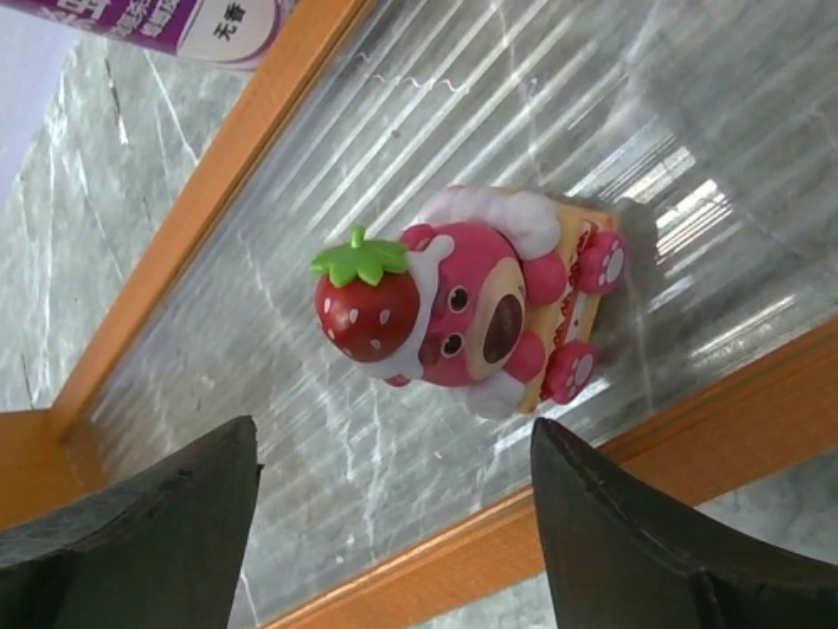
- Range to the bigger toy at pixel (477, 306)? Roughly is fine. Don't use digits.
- thirteen centimetres
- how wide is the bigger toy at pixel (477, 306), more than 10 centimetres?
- no
